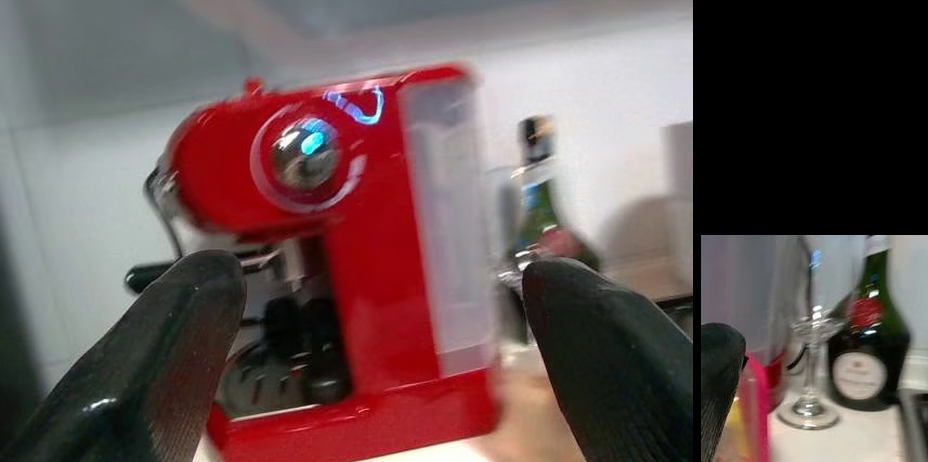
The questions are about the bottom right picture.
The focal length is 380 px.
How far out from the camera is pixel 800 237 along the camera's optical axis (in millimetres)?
404

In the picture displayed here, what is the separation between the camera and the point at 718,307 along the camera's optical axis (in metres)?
0.328

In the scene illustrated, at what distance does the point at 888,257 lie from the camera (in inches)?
16.96

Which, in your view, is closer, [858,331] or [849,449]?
[849,449]

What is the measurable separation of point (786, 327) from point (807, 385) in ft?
0.221

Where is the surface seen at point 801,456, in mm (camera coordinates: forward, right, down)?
(340, -11, 93)

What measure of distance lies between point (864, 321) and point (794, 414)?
0.126 metres

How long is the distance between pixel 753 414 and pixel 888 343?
0.700 feet

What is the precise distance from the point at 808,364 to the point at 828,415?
0.195 feet

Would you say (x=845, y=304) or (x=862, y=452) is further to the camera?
(x=845, y=304)

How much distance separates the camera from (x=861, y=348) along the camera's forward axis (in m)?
0.418

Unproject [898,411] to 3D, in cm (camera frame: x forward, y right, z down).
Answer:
(44.7, 9.9, 7.4)

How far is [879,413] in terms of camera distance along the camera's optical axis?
441 mm

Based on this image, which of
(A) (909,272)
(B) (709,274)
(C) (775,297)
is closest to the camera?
(B) (709,274)

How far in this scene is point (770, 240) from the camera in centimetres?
35.5

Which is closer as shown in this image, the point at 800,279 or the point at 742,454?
the point at 742,454

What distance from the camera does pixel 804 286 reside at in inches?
16.53

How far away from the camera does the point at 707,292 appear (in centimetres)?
32.1

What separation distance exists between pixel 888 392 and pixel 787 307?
150 mm

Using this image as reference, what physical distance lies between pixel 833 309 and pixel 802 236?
8.8 centimetres

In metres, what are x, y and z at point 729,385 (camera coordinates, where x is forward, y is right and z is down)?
(0.094, -0.021, 0.009)

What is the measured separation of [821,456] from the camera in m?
0.340

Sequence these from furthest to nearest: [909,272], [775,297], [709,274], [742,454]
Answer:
1. [909,272]
2. [775,297]
3. [709,274]
4. [742,454]
